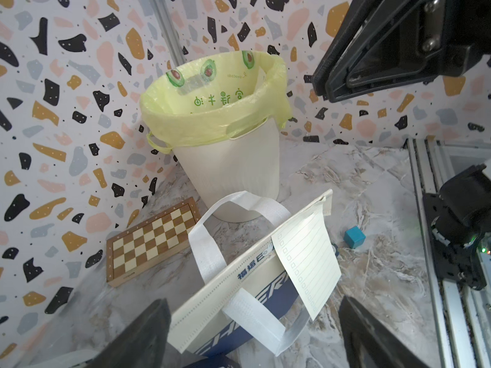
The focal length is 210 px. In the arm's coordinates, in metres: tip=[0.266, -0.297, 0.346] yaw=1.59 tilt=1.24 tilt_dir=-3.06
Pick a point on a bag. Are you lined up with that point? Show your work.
Bag: at (222, 316)
Going straight down, the gripper lands: below the picture
Offset right in the picture ≈ -0.051 m
Offset up in the picture ≈ 0.029 m
Picture right, in the arm's axes = (cos(yaw), sin(yaw)) = (cos(1.59), sin(1.59)) = (-0.019, 1.000)
Picture up, in the arm's axes = (-sin(yaw), cos(yaw)) = (-1.000, -0.019)
Move = offset right × picture right + offset up × picture up = -0.051 × (-0.019, 1.000) + 0.029 × (-1.000, -0.019) = (-0.028, -0.052) m
Target = tip + move = (0.266, -0.297) + (-0.028, -0.052) = (0.238, -0.349) m
Distance to move = √((-0.028)² + (-0.052)²) = 0.059 m
Lined up (within 0.02 m)? 0.059 ≥ 0.02, so no
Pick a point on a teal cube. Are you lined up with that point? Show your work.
Teal cube: at (353, 238)
Going straight down, the gripper lands: below the picture
Offset right in the picture ≈ 0.157 m
Offset up in the picture ≈ 0.207 m
Picture right, in the arm's axes = (cos(yaw), sin(yaw)) = (cos(1.59), sin(1.59)) = (-0.019, 1.000)
Picture up, in the arm's axes = (-sin(yaw), cos(yaw)) = (-1.000, -0.019)
Move = offset right × picture right + offset up × picture up = 0.157 × (-0.019, 1.000) + 0.207 × (-1.000, -0.019) = (-0.210, 0.153) m
Target = tip + move = (0.266, -0.297) + (-0.210, 0.153) = (0.056, -0.144) m
Distance to move = √((-0.210)² + 0.153²) = 0.260 m
Lined up (within 0.02 m)? 0.260 ≥ 0.02, so no
